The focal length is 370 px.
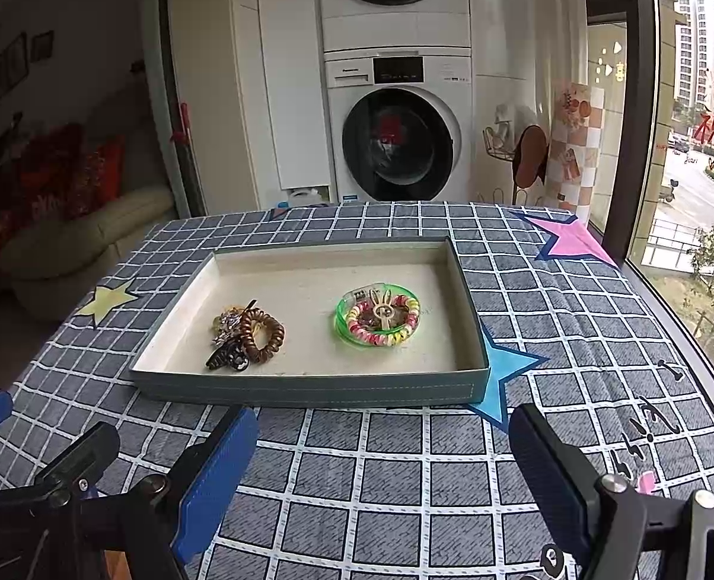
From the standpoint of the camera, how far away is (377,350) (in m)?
0.303

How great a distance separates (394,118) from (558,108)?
628mm

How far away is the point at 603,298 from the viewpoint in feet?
1.102

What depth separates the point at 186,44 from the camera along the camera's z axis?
100.0 centimetres

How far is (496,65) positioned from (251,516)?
5.326ft

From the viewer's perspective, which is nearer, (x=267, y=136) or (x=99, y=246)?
(x=99, y=246)

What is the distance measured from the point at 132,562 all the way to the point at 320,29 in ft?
5.285

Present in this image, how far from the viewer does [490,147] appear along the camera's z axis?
4.355 feet

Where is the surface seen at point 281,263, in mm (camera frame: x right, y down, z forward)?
(-90, -32, 433)

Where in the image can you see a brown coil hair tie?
(265, 335)

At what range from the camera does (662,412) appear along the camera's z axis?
0.203 metres

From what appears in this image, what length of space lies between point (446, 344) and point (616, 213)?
1.164 meters

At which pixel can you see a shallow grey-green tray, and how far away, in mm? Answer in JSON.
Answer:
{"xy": [307, 389], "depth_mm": 249}

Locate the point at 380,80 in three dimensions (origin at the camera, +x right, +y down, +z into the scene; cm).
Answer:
(8.1, -84.5, 129.4)

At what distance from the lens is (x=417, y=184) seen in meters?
1.376

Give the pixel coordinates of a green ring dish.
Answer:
(379, 316)

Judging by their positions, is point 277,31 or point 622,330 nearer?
point 622,330

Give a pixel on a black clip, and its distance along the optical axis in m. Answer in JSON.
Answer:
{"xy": [226, 357], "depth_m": 0.299}

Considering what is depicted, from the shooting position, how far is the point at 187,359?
12.59 inches

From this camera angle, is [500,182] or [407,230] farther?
[500,182]

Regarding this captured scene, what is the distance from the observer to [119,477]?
0.688ft
